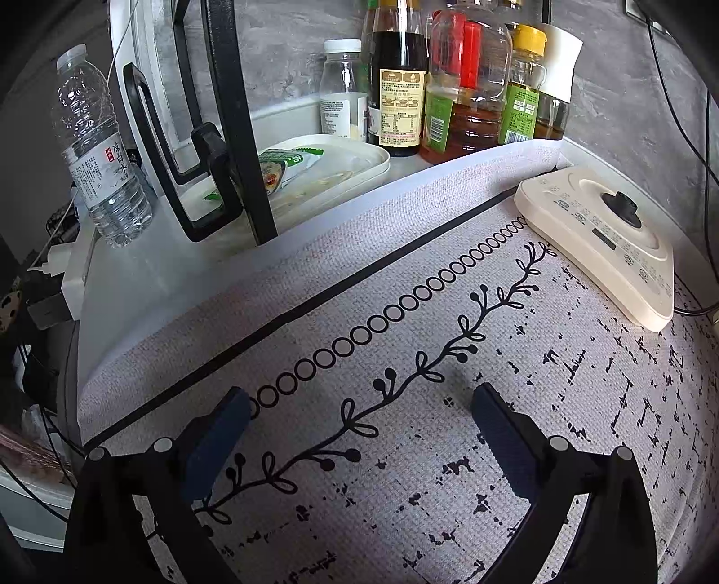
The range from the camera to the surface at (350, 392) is 12 cm.
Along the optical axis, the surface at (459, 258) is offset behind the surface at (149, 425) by 6 cm.
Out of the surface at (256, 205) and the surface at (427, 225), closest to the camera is the surface at (256, 205).
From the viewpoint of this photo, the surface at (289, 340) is 13 cm away.
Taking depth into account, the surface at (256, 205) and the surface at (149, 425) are 12 cm apart.
